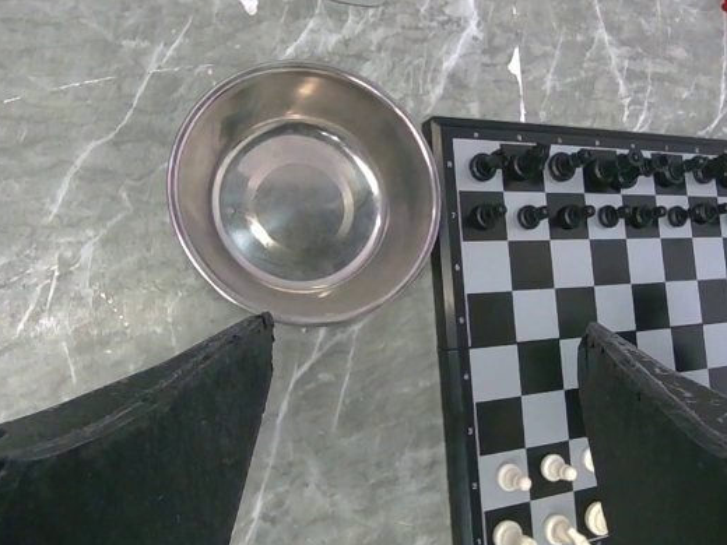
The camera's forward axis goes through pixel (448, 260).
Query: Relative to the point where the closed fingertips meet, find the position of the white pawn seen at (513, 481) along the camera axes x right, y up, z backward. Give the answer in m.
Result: (0.045, -0.113, -0.207)
